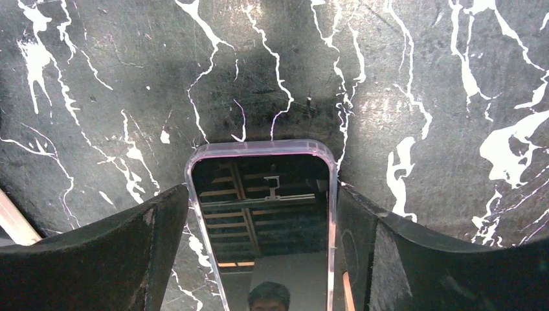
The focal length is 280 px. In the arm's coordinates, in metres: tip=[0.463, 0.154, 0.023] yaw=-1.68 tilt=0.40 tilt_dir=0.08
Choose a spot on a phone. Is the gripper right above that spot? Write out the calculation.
Phone: pixel (261, 184)
Going straight down, the gripper lands at: (260, 191)
Offset right in the image ≈ 0.001 m
Offset up in the image ≈ 0.006 m
Image right, in the arm's axes = (cos(yaw), sin(yaw)) = (cos(-1.68), sin(-1.68)) = (-0.109, -0.994)
Image up, in the arm's axes = (-sin(yaw), cos(yaw)) = (0.994, -0.109)
Move = offset right × image right + offset up × image up = 0.001 × (-0.109, -0.994) + 0.006 × (0.994, -0.109) = (0.006, -0.002) m
Goal = tip + move = (0.463, 0.154) + (0.006, -0.002) = (0.469, 0.152) m
Length of the move = √(0.006² + (-0.002)²) = 0.006 m
Lined up (within 0.02 m)? 0.006 < 0.02, so yes
